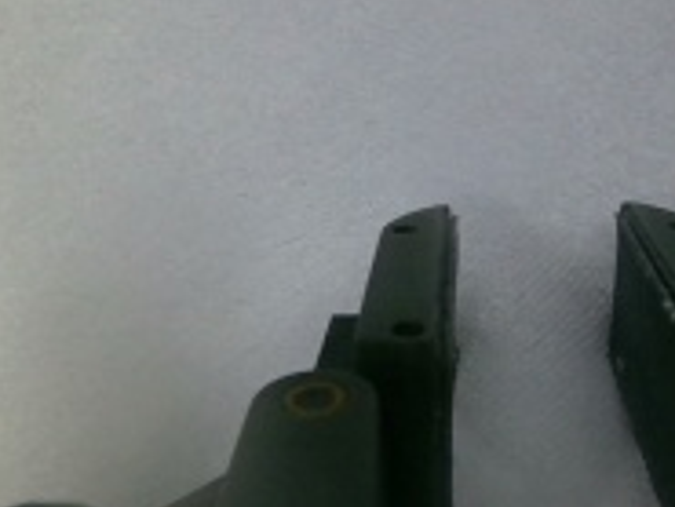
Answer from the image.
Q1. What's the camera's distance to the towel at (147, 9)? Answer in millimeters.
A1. About 169 mm

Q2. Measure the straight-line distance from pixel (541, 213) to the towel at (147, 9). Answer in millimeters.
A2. About 97 mm

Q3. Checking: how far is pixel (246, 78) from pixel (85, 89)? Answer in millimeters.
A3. About 35 mm

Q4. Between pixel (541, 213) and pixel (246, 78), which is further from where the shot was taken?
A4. Pixel (246, 78)

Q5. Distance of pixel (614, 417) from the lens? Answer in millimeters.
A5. About 100 mm

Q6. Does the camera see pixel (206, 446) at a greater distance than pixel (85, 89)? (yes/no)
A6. No

